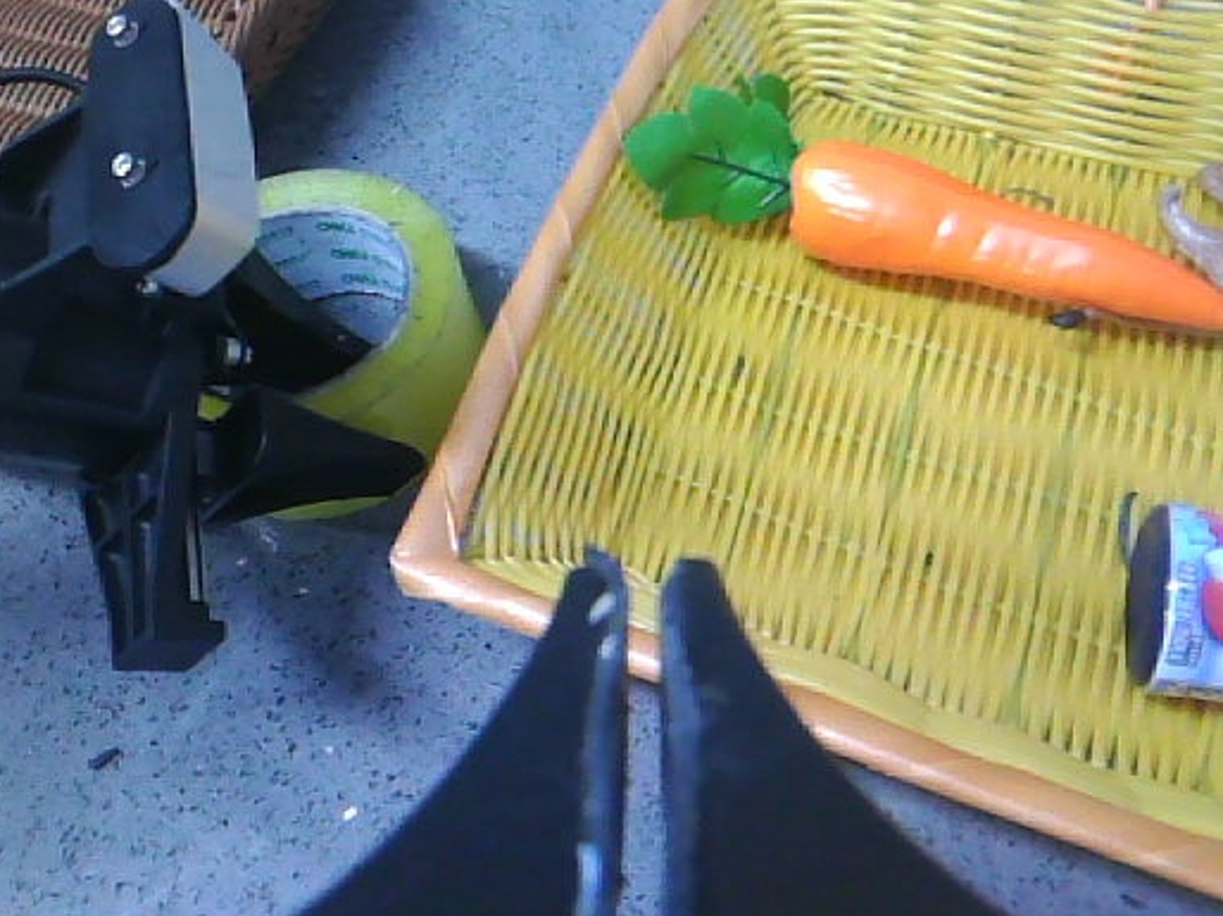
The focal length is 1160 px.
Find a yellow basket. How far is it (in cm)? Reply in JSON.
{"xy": [898, 460], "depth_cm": 35.9}
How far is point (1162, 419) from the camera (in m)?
0.358
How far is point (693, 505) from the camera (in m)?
0.357
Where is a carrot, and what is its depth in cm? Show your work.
Pixel: (872, 210)
Endpoints: (790, 193), (1199, 275)
Span in the image = sqrt((1199 - 790)^2 + (275 - 193)^2) = 417 px
True span ≈ 12.5 cm
Distance from the camera = focal length * true span / span in the image = 1160 * 12.5 / 417 = 34.8 cm
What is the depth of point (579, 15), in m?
0.509
